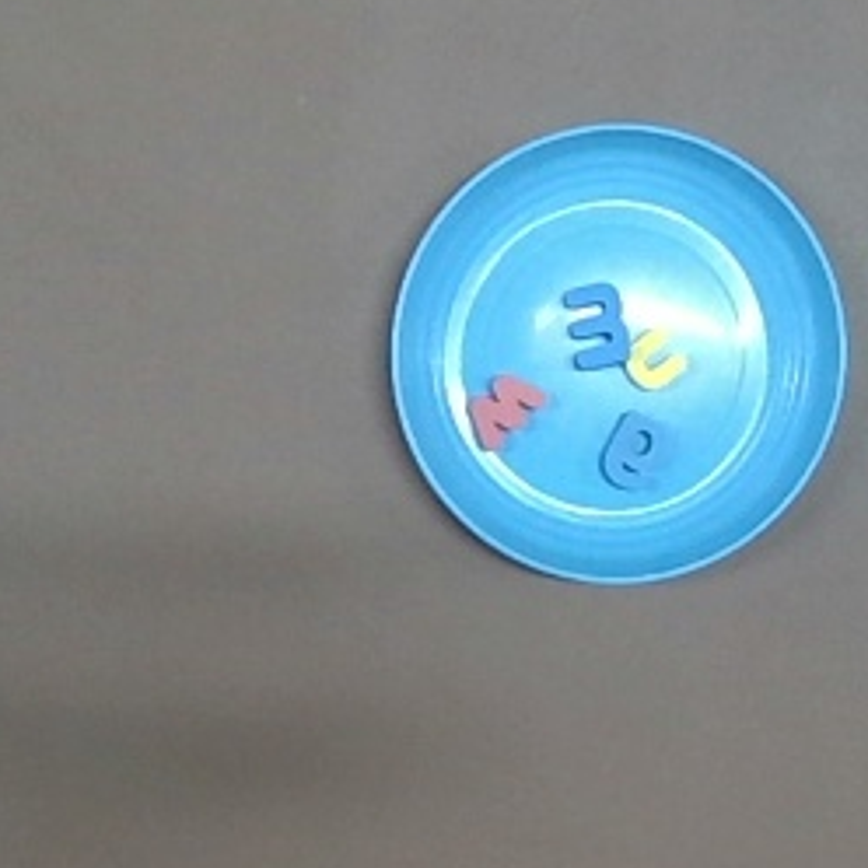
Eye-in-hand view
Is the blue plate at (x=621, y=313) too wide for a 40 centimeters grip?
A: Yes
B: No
B
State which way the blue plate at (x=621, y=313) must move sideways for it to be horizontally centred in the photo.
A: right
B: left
B
